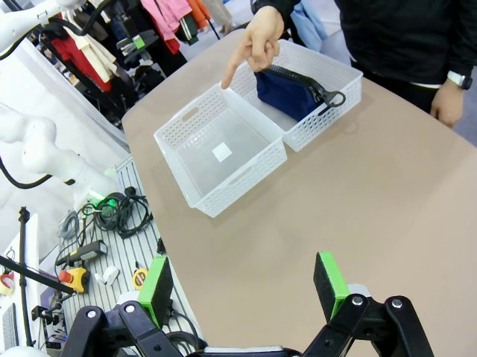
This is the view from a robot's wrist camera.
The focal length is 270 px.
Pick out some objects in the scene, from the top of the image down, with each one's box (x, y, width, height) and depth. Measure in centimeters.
- cream garment: [62, 10, 55, 73], 139.7 cm
- red garment: [151, 16, 29, 38], 168.2 cm
- red garment: [51, 36, 61, 56], 142.1 cm
- white plastic basket: [230, 40, 132, 112], 55.0 cm
- navy blue zipper pouch: [255, 65, 91, 56], 52.7 cm
- white plastic basket: [154, 85, 133, 132], 63.7 cm
- yellow tape measure: [133, 268, 15, 22], 65.9 cm

